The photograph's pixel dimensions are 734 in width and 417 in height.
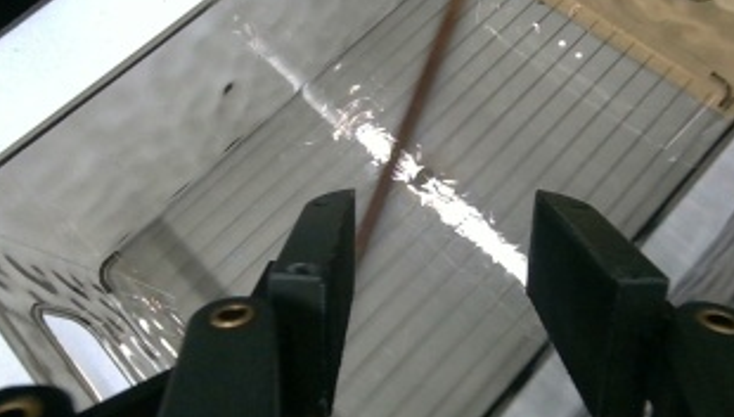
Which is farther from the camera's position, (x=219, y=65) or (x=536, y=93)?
(x=536, y=93)

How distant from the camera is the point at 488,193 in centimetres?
21.7

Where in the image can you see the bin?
(69, 145)

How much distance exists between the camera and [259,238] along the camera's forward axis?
0.224 meters

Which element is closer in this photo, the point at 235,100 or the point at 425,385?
the point at 425,385

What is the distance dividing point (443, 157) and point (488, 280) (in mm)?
57

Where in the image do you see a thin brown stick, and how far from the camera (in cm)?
(425, 74), 23.9 cm

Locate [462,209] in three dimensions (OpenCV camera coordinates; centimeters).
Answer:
(4.1, 0.0, 21.6)

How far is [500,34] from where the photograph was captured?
24.1 cm

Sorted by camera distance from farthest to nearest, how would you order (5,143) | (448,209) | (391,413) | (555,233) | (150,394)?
(5,143) > (448,209) > (391,413) > (555,233) > (150,394)

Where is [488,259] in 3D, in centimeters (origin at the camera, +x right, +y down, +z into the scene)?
(5.0, 2.1, 20.7)

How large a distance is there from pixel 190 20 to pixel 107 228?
0.095 metres

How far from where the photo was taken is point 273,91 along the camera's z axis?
0.232m

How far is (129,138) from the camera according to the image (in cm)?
19.3

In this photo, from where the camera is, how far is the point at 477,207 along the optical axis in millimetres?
215

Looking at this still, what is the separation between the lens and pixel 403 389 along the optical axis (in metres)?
0.195

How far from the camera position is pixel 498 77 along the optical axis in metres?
0.234

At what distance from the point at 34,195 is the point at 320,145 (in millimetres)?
110

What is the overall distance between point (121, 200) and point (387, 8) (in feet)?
0.487
